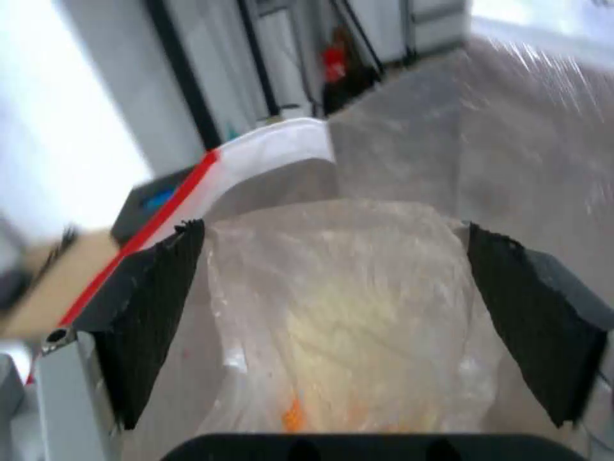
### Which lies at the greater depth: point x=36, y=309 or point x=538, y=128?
Point x=36, y=309.

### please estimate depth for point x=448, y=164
Approx. 0.268 m.

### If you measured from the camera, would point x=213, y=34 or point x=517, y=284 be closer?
Point x=517, y=284.

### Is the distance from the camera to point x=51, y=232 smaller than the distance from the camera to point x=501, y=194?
No.

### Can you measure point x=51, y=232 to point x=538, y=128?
Approx. 1.095 m.

